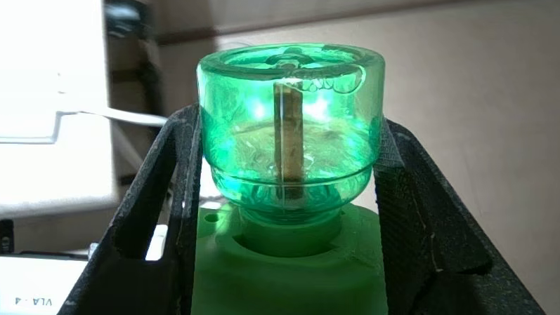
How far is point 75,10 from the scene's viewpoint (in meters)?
0.345

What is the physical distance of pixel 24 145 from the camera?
31.0 centimetres

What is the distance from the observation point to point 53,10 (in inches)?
13.46

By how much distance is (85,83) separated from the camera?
33.1 cm

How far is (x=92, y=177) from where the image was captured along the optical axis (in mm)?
310

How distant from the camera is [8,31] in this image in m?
0.330
